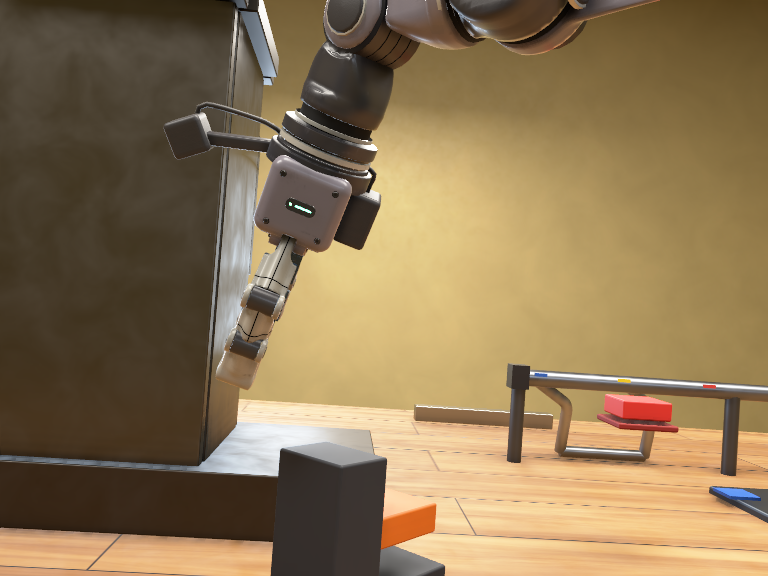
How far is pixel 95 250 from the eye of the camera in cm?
62.3

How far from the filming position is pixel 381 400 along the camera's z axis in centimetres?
358.9

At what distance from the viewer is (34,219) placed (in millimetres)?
621

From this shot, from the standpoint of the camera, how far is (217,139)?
43.1 cm

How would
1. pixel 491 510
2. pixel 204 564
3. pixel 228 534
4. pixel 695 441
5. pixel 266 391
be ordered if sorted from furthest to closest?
1. pixel 266 391
2. pixel 695 441
3. pixel 491 510
4. pixel 228 534
5. pixel 204 564

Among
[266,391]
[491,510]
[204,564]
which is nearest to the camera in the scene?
[204,564]

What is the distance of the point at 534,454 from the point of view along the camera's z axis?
1.089 m

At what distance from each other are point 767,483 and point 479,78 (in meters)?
3.030

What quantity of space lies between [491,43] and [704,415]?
7.748ft

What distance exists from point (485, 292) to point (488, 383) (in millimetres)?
494

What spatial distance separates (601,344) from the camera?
12.027 feet

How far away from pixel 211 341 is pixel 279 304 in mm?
267

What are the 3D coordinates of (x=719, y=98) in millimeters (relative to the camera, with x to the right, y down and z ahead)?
(1877, -1060, 3740)

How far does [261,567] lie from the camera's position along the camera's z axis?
1.804ft

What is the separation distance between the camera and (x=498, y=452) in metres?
1.084

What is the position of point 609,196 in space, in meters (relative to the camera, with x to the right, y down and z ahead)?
(1.244, -0.505, 3.690)

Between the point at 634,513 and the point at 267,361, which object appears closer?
the point at 634,513

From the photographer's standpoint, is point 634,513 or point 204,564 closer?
point 204,564

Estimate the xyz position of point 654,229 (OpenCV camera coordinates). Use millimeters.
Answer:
(1497, -324, 3700)

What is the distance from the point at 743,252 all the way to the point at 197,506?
12.541 feet

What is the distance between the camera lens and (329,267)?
3591 millimetres

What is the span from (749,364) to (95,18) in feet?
12.811

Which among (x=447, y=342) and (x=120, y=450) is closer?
(x=120, y=450)
